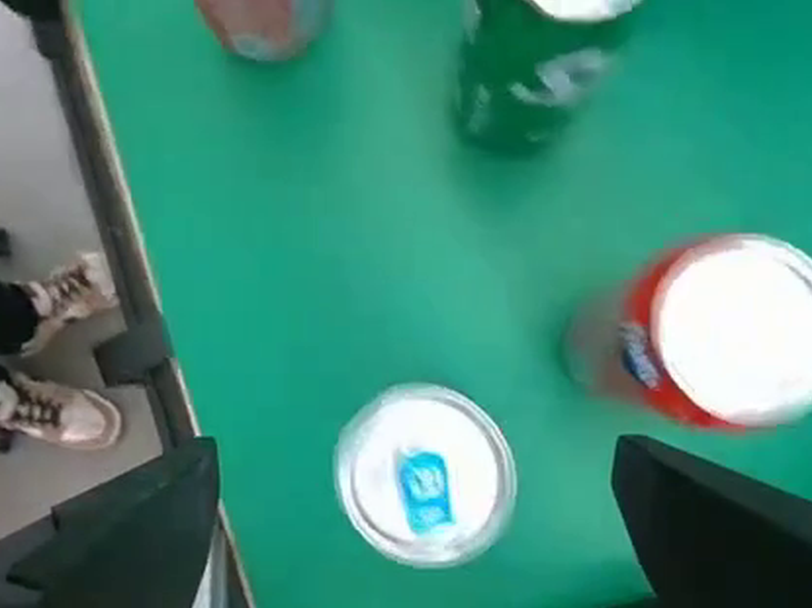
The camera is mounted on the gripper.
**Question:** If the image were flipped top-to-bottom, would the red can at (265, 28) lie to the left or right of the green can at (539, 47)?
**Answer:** left

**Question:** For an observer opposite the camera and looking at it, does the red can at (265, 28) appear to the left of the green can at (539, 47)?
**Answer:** no

